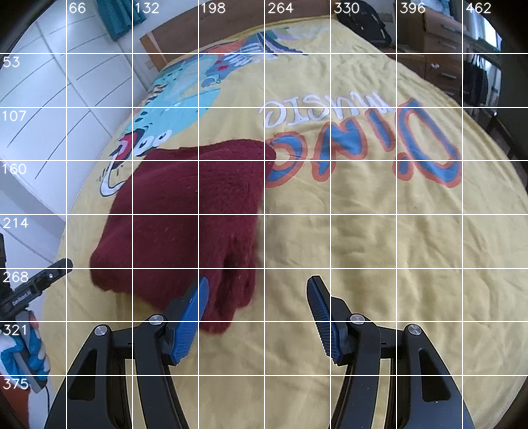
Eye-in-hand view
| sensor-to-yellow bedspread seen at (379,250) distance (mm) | 182 |
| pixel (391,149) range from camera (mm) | 236 |
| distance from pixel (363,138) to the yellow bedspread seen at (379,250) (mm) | 179 |
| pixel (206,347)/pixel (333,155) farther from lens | pixel (333,155) |
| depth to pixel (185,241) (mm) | 175 |
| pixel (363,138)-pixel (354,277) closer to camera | pixel (354,277) |
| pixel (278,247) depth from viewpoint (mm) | 224 |
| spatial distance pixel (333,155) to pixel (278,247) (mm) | 153 |
